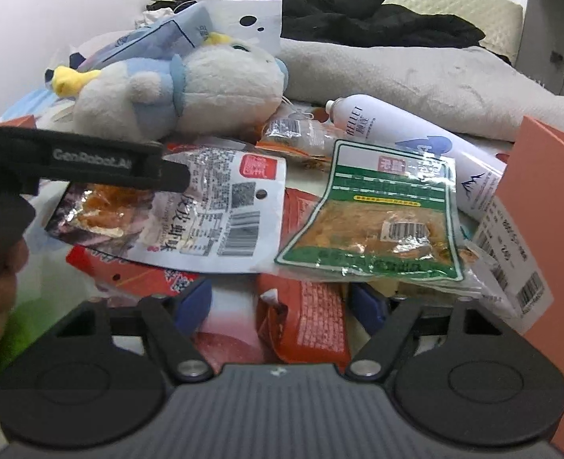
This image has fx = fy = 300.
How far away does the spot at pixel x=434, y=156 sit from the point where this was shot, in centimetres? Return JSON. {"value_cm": 22.2}
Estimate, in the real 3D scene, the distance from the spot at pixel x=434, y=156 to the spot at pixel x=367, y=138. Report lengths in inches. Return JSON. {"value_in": 2.8}
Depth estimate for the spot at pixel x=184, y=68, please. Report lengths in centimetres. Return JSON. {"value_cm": 23.7}
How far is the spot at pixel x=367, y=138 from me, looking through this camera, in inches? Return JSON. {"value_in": 10.7}
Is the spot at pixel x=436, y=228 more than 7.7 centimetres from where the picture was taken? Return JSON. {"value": true}
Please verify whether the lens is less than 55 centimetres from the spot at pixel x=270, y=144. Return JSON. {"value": true}
